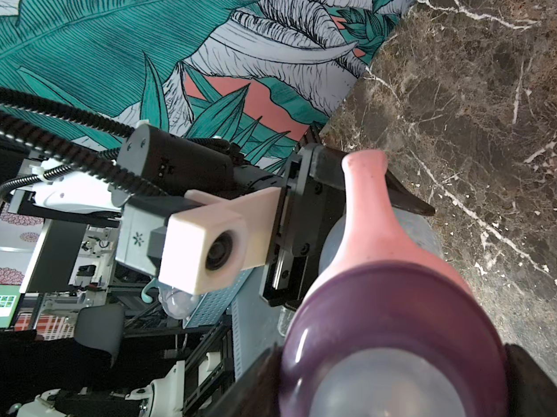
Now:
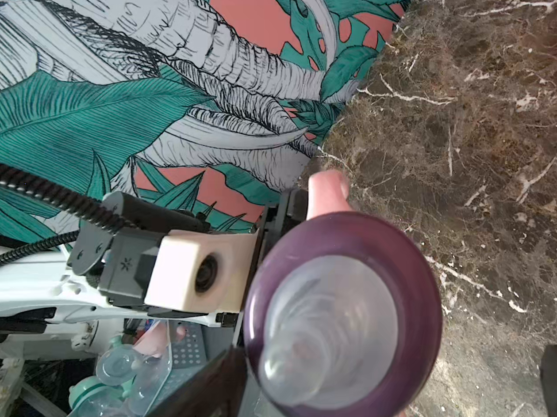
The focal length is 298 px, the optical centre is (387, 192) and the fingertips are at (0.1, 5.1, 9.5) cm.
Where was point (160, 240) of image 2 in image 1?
[167, 219]
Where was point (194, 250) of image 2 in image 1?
[202, 235]
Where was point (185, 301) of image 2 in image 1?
[196, 285]
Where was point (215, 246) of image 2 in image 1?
[226, 226]
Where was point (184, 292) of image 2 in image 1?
[194, 276]
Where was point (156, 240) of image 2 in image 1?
[164, 217]
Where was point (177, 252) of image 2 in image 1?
[184, 235]
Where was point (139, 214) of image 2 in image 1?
[168, 151]
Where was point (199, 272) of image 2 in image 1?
[210, 252]
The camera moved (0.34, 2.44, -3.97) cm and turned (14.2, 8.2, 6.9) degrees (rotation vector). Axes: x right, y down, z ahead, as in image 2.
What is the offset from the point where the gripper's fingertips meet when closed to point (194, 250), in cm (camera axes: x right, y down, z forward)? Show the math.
Same point in image 1: (202, 235)
Lens distortion: small
Without the rotation = (202, 235) rotated by (-14.2, -8.2, -6.9) degrees = (129, 355)
Parallax in y = 355 − 250 = 105 px
Pixels from centre = 355 − 192 = 163 px
Depth = (focal length × move down − pixels from centre × move ahead) / parallax = (298 × 2.44 − 163 × (-3.97)) / 105 = (727.12 − (-647.11)) / 105 = 1374.23 / 105 = 13.1 cm
Right of the camera ≈ -8.5 cm
Down from the camera ≈ 2.3 cm
From the fingertips = (right, down, depth) − fingertips = (-8.5, 2.3, 13.1) − (0.1, 5.1, 9.5) = (-8.6, -2.8, 3.6) cm
If I closed now, would that point be between the fingertips? no
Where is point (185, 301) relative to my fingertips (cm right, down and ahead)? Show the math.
Same point in image 1: (196, 285)
Lens distortion: small
Without the rotation = (196, 285) rotated by (-14.2, -8.2, -6.9) degrees = (117, 426)
Parallax in y = 426 − 301 = 125 px
Pixels from centre = 426 − 192 = 234 px
Depth = (focal length × move down − pixels from centre × move ahead) / parallax = (298 × 2.44 − 234 × (-3.97)) / 125 = (727.12 − (-928.98)) / 125 = 1656.1 / 125 = 13.2 cm
Right of the camera ≈ -8.9 cm
Down from the camera ≈ 4.5 cm
From the fingertips = (right, down, depth) − fingertips = (-8.9, 4.5, 13.2) − (0.1, 5.1, 9.5) = (-9.0, -0.6, 3.7) cm
If I closed now, would that point be between the fingertips? no
